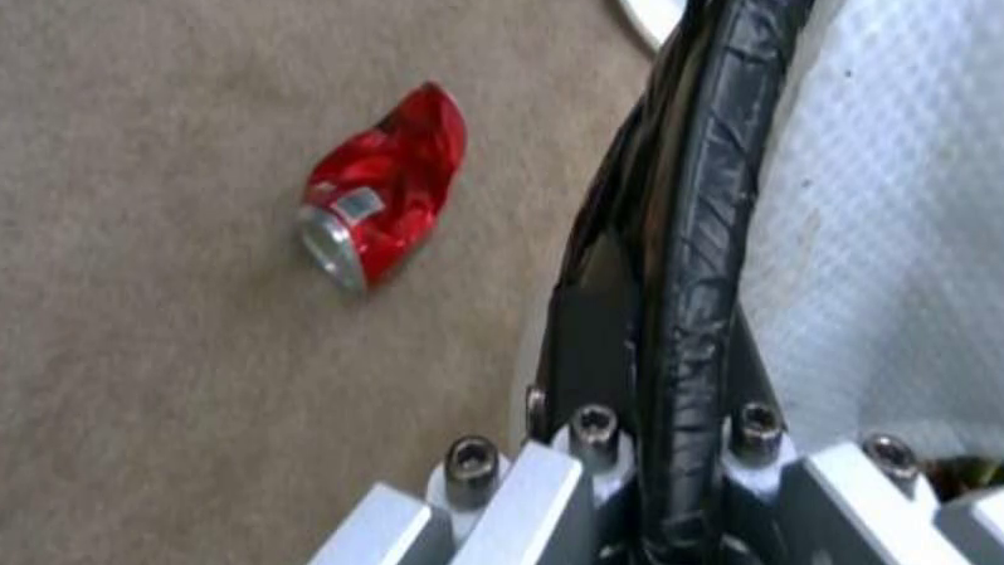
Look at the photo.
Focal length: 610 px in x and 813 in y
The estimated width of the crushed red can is 78 millimetres.
